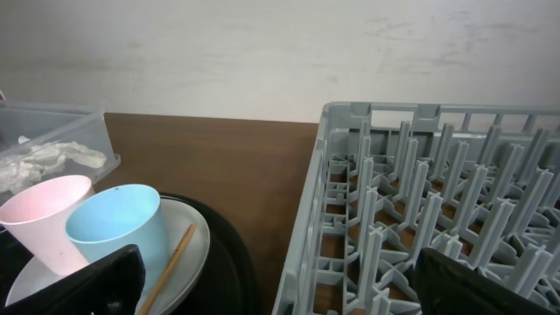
1. Quick check: fingertips to the light-blue cup @ (115,220), along the approach axis, how far?
Options: 7.5 centimetres | 15.8 centimetres
15.8 centimetres
2. How far is the plate @ (36,278) in front of your fingers, counting only the gripper's forward direction?
Options: 74.6 centimetres | 42.1 centimetres | 13.4 centimetres | 23.7 centimetres
13.4 centimetres
3. In the wrist camera, up or down from the end effector centerline, how far is the plate @ (36,278)?
Options: up: 15.9 centimetres | down: 15.9 centimetres
down: 15.9 centimetres
4. Ignoring left-right and up-down, how far ahead of the fingers along the tool axis is the small pink cup @ (26,224)?
Options: 6.3 centimetres | 3.3 centimetres | 12.0 centimetres
12.0 centimetres
